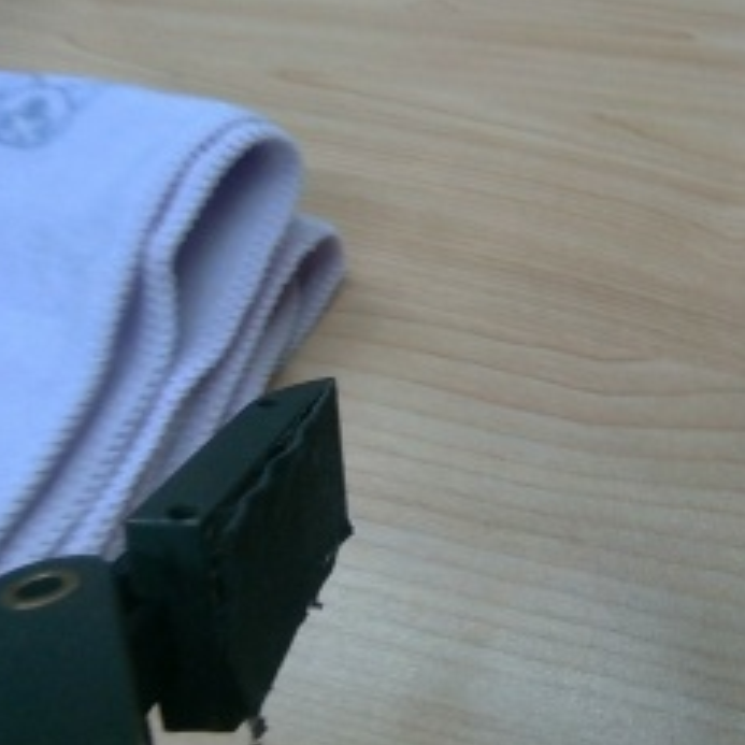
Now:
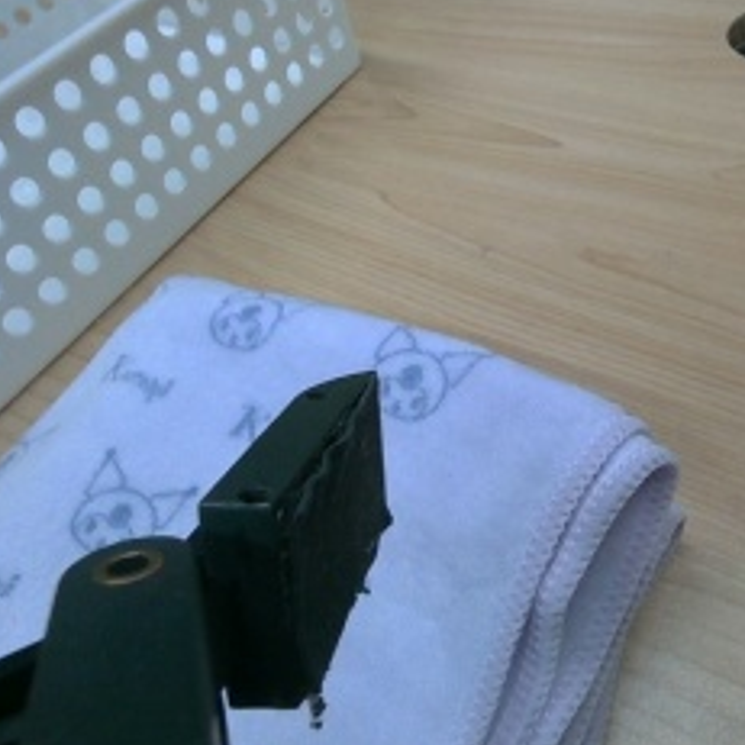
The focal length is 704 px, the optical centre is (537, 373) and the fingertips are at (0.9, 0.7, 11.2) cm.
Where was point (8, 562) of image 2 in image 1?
out of view
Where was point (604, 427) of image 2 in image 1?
[219, 114]
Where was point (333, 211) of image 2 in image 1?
[10, 54]
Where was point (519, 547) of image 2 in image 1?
[125, 216]
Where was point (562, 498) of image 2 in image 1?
[171, 166]
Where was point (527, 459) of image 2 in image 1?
[142, 148]
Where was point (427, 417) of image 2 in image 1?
[50, 140]
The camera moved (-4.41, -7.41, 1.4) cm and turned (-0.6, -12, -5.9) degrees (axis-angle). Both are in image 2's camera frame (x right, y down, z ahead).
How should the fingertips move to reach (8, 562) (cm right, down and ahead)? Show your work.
In image 1: out of view, so can't triangulate
Depth by eye ≈ 16.4 cm
Right of the camera ≈ -12.5 cm
Down from the camera ≈ 4.5 cm
Offset = (right, down, depth) - fingertips = (-12.5, 4.5, 16.4) - (0.9, 0.7, 11.2) = (-13.4, 3.8, 5.2) cm
Would closing now pinch that exact spot? no
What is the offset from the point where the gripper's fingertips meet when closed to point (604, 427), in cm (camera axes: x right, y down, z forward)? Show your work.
In image 1: (219, 114)
Lens distortion: small
Corrected for the turn = (219, 114) rotated by (0.6, 12, 5.9) degrees = (408, 100)
Disparity in y = 100 - 427 = -327 px
Pixels from centre = 100 - 373 = -273 px
Depth = (focal length * move down - pixels from centre * move ahead) / disparity = (704 * (-7.41) - (-273) * 1.4) / (-327) = (-5216.64 - (-382.2)) / (-327) = -4834.44 / (-327) = 14.8 cm
Right of the camera = (x - centre x) * depth / focal length = (604 - 537) * 14.8 / 704 = 1.4 cm
Down from the camera = (y - centre y) * depth / focal length = (427 - 373) * 14.8 / 704 = 1.1 cm
Offset = (right, down, depth) - fingertips = (1.4, 1.1, 14.8) - (0.9, 0.7, 11.2) = (0.5, 0.4, 3.6) cm
Would closing now pinch that exact spot? no
